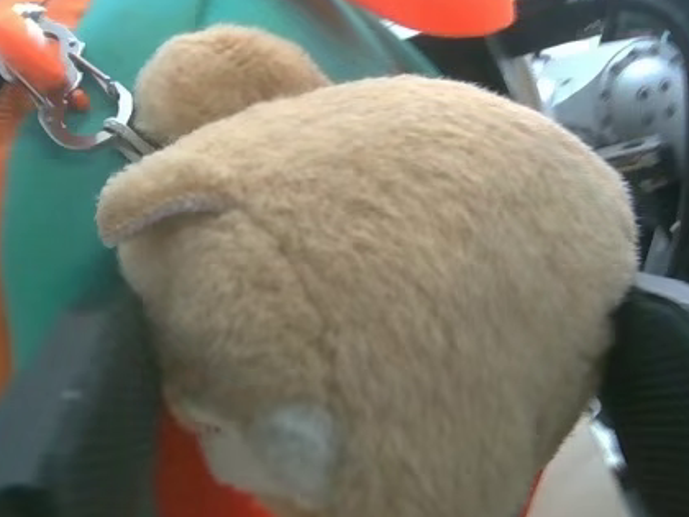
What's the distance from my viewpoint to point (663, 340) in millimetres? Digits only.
79
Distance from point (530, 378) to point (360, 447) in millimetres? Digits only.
23
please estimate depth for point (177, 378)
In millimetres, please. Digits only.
79
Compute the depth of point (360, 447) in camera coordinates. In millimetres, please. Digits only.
73
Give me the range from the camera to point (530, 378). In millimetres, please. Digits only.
80
